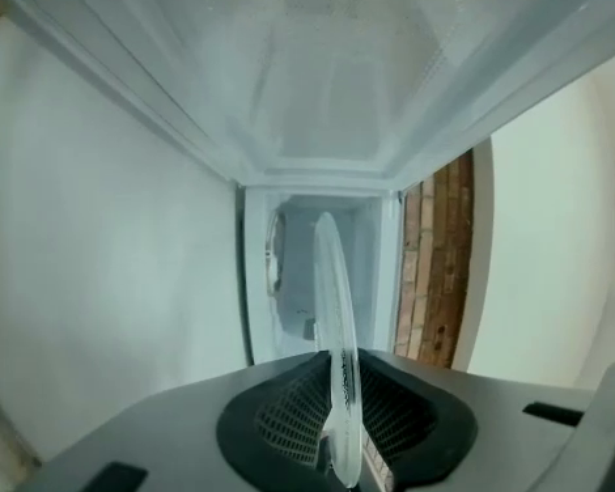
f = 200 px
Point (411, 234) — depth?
approximately 24.5 in
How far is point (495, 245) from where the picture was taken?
approximately 18.7 in
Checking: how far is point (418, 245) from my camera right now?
approximately 24.6 in
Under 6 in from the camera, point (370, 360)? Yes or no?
yes
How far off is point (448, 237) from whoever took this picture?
approximately 24.4 in
